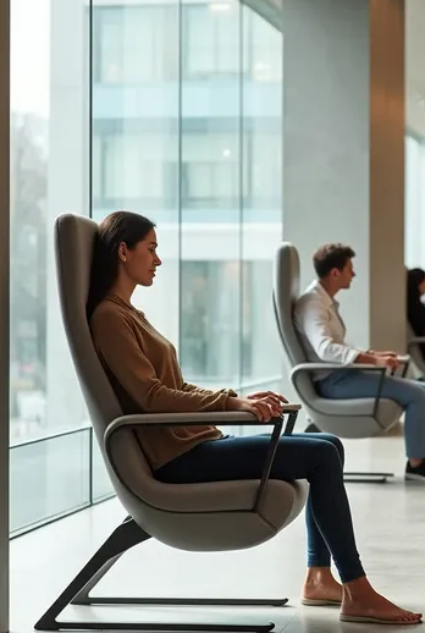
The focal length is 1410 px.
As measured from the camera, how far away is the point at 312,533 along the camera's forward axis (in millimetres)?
4322

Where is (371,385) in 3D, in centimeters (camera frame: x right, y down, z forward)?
(78, 34, 691)

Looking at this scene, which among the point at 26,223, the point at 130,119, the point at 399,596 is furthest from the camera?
the point at 130,119

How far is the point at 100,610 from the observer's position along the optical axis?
422cm

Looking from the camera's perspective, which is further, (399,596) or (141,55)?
(141,55)

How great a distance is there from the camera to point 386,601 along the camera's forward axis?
13.4 ft

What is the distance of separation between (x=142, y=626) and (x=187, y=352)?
16.6 feet

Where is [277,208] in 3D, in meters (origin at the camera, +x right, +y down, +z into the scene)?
(0.52, -0.87, 11.29)

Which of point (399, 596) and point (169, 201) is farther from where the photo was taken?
point (169, 201)

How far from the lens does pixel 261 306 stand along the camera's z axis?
11.1 meters

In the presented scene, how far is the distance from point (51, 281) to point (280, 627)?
3.03 metres

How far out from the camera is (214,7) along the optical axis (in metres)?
9.70

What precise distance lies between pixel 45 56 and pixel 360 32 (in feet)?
10.3

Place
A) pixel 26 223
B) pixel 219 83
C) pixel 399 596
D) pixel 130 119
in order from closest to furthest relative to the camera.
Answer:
pixel 399 596
pixel 26 223
pixel 130 119
pixel 219 83

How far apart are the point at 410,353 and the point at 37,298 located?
4336mm

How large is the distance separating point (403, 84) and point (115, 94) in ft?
12.0

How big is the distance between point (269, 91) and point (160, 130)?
3.16 m

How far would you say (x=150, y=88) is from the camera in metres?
8.09

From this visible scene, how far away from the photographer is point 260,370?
430 inches

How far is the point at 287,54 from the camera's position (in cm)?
920

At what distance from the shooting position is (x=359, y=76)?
9094 mm

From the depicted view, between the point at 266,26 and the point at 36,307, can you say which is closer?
the point at 36,307

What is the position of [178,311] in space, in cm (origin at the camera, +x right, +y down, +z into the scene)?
(-21, -3, 880)
